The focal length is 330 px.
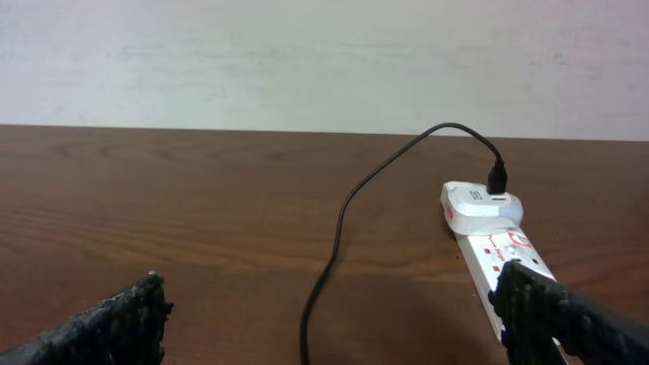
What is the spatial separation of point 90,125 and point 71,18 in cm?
19.5

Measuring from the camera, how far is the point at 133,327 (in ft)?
0.257

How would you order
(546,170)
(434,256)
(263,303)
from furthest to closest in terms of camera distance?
(546,170) → (434,256) → (263,303)

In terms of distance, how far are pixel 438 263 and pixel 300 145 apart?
31.4cm

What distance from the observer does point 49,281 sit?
1.034 ft

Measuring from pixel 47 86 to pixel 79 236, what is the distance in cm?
42.3

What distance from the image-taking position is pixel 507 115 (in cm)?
54.8

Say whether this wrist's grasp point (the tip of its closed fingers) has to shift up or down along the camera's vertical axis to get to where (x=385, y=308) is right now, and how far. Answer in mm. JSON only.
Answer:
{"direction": "down", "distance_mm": 75}

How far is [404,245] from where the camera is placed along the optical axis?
1.142 feet

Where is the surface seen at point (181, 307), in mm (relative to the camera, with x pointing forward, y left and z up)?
(287, 123, -111)

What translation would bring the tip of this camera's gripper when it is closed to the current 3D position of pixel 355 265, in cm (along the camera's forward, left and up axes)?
(23.2, -3.4, -4.9)

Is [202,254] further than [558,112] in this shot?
No

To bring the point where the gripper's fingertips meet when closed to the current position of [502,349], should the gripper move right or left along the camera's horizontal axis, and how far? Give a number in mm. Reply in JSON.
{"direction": "right", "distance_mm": 139}

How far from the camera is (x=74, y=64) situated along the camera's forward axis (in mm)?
590

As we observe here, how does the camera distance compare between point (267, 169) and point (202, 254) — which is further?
point (267, 169)

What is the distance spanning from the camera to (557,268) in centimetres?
32.1

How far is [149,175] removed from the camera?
0.485 meters

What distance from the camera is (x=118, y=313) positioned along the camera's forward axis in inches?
2.92

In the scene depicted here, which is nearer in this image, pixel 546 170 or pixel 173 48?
pixel 546 170

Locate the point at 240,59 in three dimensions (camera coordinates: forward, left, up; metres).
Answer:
(0.552, 0.136, 0.205)

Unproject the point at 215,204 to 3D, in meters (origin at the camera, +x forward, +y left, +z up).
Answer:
(0.421, 0.136, -0.030)

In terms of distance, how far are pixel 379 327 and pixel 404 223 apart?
0.141m

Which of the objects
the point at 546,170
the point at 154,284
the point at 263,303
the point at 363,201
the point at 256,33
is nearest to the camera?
the point at 154,284

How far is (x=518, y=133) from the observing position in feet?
1.842

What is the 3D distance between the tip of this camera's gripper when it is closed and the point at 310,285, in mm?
221

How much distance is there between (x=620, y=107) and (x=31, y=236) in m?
0.846

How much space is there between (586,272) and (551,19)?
371 mm
